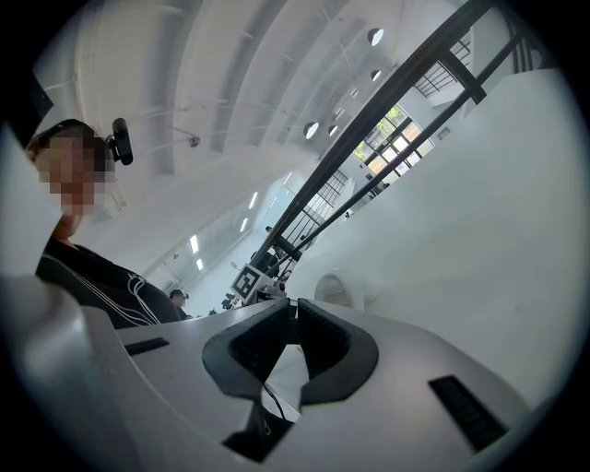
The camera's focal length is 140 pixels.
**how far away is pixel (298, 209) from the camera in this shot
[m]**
It's 0.963 m away.

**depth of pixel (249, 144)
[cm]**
The depth is 426.6 cm.

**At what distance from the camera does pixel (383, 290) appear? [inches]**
8.7 in from the camera.

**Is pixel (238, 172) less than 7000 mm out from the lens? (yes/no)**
Yes.

